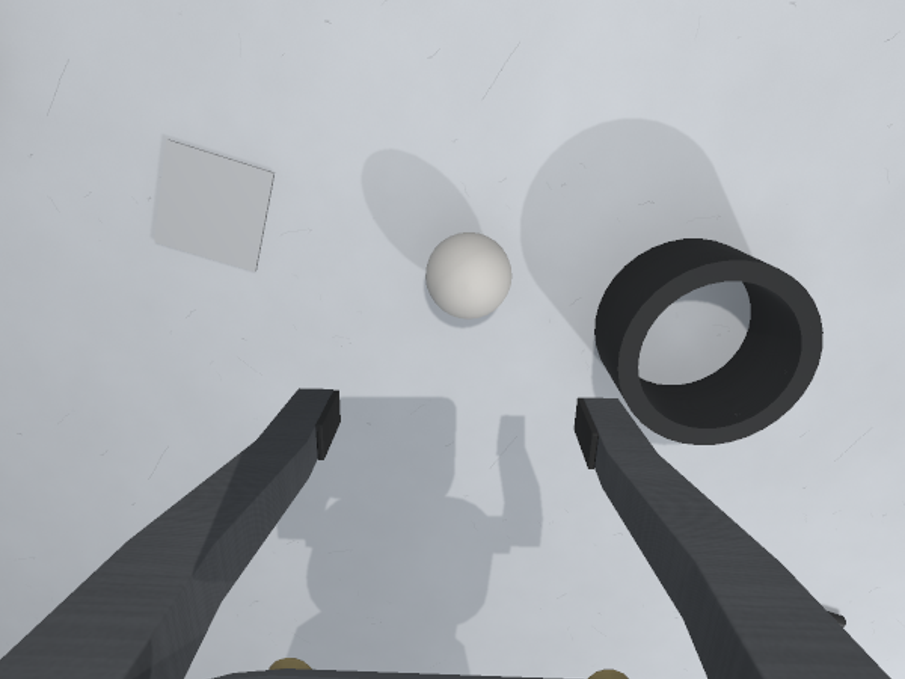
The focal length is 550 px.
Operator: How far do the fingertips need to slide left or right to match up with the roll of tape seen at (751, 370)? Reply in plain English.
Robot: From here, 15.5 cm right.
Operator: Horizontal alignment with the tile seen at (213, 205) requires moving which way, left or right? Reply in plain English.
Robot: The tile seen at (213, 205)? left.
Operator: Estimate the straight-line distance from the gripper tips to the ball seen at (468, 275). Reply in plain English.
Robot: Looks like 10.8 cm.
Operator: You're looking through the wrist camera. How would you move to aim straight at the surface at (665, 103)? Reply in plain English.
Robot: Move 9.8 cm right and 8.7 cm up.
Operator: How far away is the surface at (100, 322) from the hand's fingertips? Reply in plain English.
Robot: 25.1 cm in a straight line.
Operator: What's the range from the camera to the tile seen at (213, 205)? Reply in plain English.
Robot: Estimated at 28.0 cm.
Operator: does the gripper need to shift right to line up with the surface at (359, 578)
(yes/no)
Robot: no
